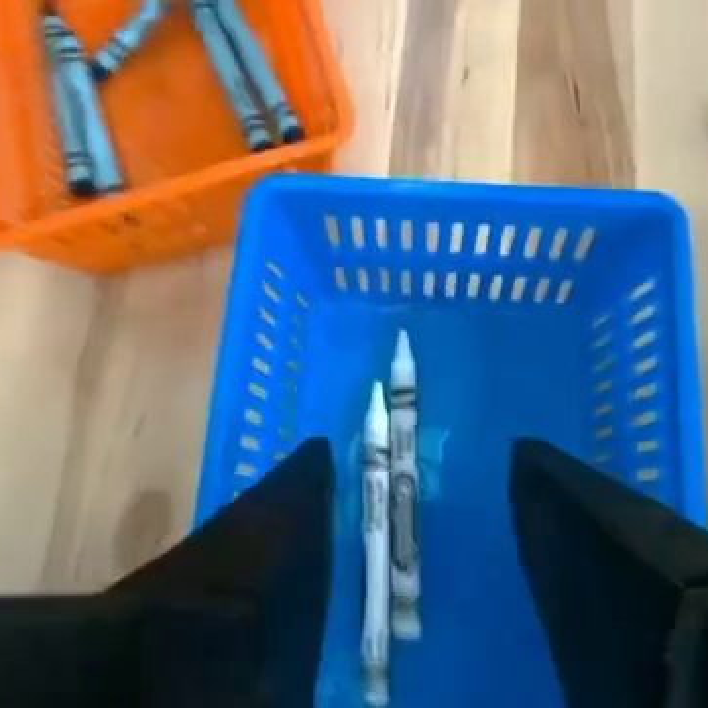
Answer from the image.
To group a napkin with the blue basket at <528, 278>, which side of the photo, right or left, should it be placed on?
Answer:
right
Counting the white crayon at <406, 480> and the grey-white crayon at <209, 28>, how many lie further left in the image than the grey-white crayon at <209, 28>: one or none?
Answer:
none
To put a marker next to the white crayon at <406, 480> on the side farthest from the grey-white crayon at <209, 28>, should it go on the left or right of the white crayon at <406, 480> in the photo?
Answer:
right
